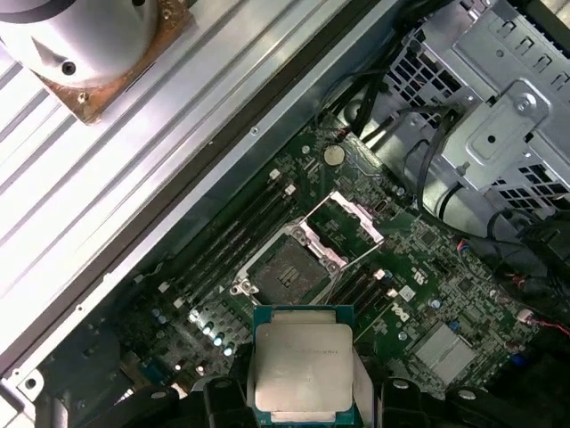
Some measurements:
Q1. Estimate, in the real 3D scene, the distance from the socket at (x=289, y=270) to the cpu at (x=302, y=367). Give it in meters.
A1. About 0.190 meters apart.

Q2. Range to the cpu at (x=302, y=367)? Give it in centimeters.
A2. The cpu at (x=302, y=367) sits about 15.1 centimeters away.

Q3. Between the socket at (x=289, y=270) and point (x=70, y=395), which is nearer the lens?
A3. That's point (x=70, y=395).

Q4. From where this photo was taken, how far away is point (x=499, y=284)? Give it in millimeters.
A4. I'd say 343 millimeters.

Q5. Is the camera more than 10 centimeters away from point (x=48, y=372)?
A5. yes

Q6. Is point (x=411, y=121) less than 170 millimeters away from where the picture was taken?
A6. no

